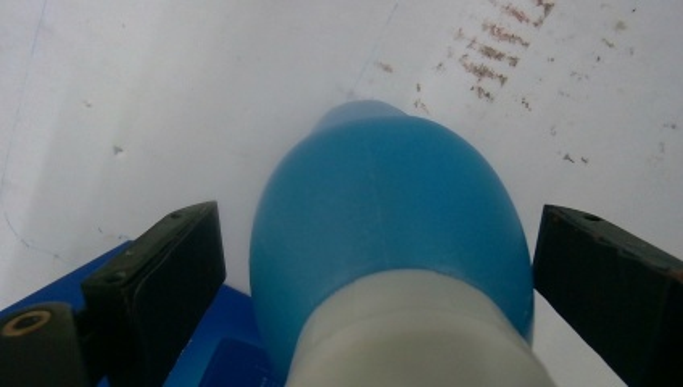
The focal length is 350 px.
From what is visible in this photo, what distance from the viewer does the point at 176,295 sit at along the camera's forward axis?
0.245 ft

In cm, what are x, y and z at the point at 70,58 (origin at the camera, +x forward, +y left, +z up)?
(21.1, 16.6, 8.2)

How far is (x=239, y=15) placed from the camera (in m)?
0.20

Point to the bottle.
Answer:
(387, 218)

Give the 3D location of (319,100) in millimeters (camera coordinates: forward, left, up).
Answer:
(215, 14, 57)

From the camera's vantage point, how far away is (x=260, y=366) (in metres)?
0.20

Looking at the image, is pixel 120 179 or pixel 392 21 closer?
pixel 392 21

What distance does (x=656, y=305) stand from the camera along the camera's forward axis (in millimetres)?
62

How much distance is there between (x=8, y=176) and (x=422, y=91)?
0.28m

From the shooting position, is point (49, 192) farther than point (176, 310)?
Yes

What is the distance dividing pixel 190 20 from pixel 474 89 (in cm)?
17.4

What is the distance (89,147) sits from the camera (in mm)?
224

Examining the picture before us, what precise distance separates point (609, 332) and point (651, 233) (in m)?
0.22

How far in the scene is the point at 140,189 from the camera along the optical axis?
231 mm

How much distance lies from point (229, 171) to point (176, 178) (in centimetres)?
3.6

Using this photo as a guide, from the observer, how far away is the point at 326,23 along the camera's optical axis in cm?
20.4

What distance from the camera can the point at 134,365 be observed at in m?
0.06

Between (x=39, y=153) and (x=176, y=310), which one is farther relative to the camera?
(x=39, y=153)
